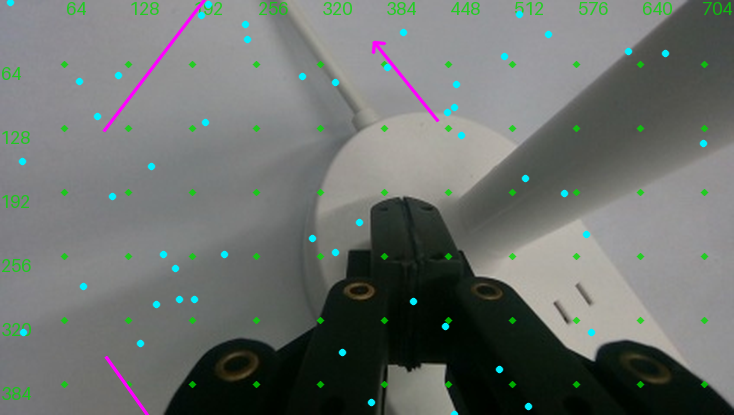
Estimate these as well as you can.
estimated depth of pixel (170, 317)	0.116 m
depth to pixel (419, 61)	0.195 m
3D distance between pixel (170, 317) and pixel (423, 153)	0.098 m
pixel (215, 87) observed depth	0.153 m
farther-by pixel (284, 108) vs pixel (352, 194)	0.041 m
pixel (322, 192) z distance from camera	0.115 m
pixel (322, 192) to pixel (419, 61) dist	0.115 m
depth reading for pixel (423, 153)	0.131 m
